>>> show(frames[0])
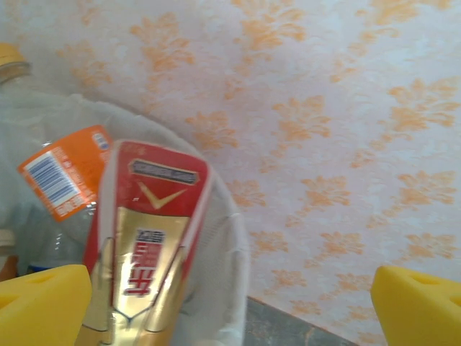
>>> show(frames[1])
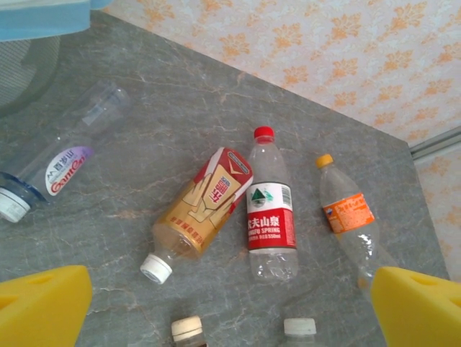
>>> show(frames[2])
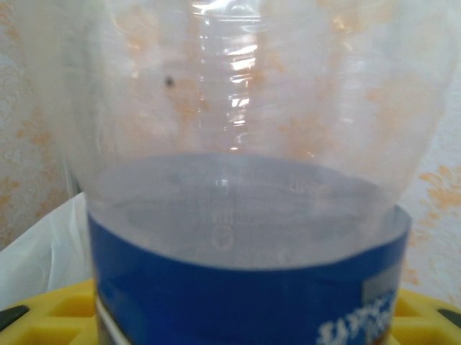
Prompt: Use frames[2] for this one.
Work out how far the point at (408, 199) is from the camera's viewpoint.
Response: Approx. 282 millimetres.

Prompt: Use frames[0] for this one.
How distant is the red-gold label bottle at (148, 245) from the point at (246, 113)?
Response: Approx. 167 millimetres.

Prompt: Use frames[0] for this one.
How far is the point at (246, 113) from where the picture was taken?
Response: Approx. 273 millimetres.

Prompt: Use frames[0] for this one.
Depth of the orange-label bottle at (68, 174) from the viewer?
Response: Approx. 194 millimetres.

